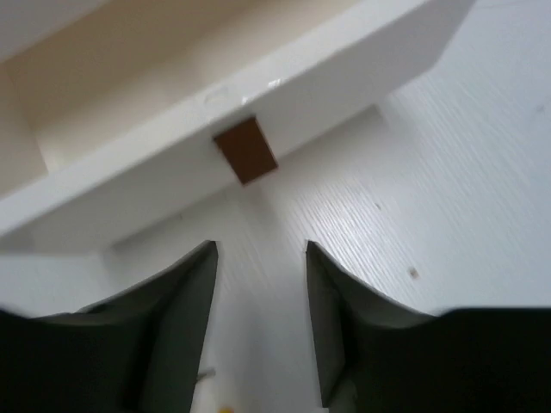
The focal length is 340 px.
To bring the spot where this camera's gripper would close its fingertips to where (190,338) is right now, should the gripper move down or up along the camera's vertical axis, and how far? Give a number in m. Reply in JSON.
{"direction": "down", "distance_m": 0.023}

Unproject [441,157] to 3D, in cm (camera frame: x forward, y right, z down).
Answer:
(25.9, 12.8, -4.2)

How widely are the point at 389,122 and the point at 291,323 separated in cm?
17.4

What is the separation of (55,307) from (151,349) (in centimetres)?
26.1

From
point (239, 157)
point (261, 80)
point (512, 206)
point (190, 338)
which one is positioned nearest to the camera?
point (190, 338)

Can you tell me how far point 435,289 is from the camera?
9.66 inches

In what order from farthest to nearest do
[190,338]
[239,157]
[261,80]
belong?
1. [239,157]
2. [261,80]
3. [190,338]

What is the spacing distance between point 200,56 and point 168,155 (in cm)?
11.9

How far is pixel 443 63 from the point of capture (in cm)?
27.0

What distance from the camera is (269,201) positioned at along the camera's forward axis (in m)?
0.269

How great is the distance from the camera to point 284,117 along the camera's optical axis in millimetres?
153

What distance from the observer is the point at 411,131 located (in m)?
0.265

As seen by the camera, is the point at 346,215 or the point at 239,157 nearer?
the point at 239,157

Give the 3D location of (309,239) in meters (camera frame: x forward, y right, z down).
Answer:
(0.261, 0.026, 0.022)

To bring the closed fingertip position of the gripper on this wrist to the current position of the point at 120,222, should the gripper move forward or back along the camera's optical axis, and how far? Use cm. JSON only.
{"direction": "forward", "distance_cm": 3.2}

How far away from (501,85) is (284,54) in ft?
0.740

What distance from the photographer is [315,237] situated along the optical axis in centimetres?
26.1

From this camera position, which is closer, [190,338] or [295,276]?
[190,338]

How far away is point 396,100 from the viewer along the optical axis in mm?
270

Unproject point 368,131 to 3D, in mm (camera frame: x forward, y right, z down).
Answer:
(268, 74, -64)

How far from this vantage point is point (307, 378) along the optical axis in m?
0.246

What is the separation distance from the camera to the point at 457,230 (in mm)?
250

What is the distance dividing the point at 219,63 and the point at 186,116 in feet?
0.368

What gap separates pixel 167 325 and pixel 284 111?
0.101 meters

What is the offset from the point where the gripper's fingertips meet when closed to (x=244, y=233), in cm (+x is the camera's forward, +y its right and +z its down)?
(11.8, -1.8, 0.1)

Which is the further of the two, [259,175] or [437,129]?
[437,129]

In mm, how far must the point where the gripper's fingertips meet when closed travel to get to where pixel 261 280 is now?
117
